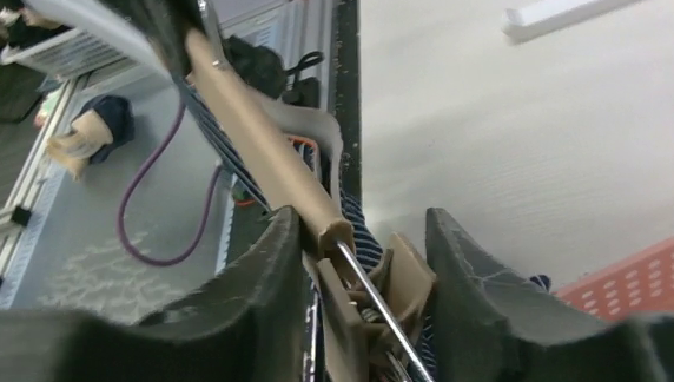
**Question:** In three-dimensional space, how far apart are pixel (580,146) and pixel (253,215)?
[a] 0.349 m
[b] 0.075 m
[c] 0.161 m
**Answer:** a

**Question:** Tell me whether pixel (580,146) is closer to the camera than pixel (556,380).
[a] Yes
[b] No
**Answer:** b

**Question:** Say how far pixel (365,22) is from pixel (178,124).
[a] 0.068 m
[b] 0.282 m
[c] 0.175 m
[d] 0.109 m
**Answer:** b

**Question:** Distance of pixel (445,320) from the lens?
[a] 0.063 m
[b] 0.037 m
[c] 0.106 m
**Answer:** c

